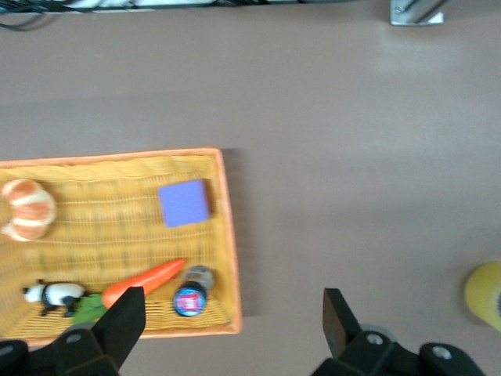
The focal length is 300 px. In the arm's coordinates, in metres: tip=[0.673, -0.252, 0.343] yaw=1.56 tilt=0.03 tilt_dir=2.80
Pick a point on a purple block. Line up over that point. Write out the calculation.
Purple block: pixel (185, 202)
Going straight down, the gripper lands at: (245, 217)
Gap right in the image ≈ -0.084 m
Gap up in the image ≈ 0.033 m
Image right, in the arm's axes = (cos(yaw), sin(yaw)) = (cos(1.56), sin(1.56)) = (0.011, 1.000)
Image up, in the arm's axes = (-sin(yaw), cos(yaw)) = (-1.000, 0.011)
Move = gap right × image right + gap up × image up = -0.084 × (0.011, 1.000) + 0.033 × (-1.000, 0.011) = (-0.034, -0.084) m
Target = tip + move = (0.673, -0.252) + (-0.034, -0.084) = (0.639, -0.336) m
Length of the move = √((-0.034)² + (-0.084)²) = 0.091 m
Lined up to begin with (within 0.02 m)? 0.091 ≥ 0.02, so no
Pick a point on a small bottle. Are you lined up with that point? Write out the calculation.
Small bottle: pixel (191, 294)
Going straight down, the gripper lands at: (245, 217)
Gap right in the image ≈ -0.076 m
Gap up in the image ≈ -0.096 m
Image right, in the arm's axes = (cos(yaw), sin(yaw)) = (cos(1.56), sin(1.56)) = (0.011, 1.000)
Image up, in the arm's axes = (-sin(yaw), cos(yaw)) = (-1.000, 0.011)
Move = gap right × image right + gap up × image up = -0.076 × (0.011, 1.000) + (-0.096) × (-1.000, 0.011) = (0.095, -0.077) m
Target = tip + move = (0.673, -0.252) + (0.095, -0.077) = (0.768, -0.329) m
Length of the move = √(0.095² + (-0.077)²) = 0.122 m
Lined up (within 0.02 m)? 0.122 ≥ 0.02, so no
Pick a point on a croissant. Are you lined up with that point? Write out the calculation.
Croissant: pixel (27, 211)
Going straight down, the gripper lands at: (245, 217)
Gap right in the image ≈ -0.326 m
Gap up in the image ≈ 0.023 m
Image right, in the arm's axes = (cos(yaw), sin(yaw)) = (cos(1.56), sin(1.56)) = (0.011, 1.000)
Image up, in the arm's axes = (-sin(yaw), cos(yaw)) = (-1.000, 0.011)
Move = gap right × image right + gap up × image up = -0.326 × (0.011, 1.000) + 0.023 × (-1.000, 0.011) = (-0.027, -0.326) m
Target = tip + move = (0.673, -0.252) + (-0.027, -0.326) = (0.646, -0.578) m
Length of the move = √((-0.027)² + (-0.326)²) = 0.327 m
Lined up (within 0.02 m)? 0.327 ≥ 0.02, so no
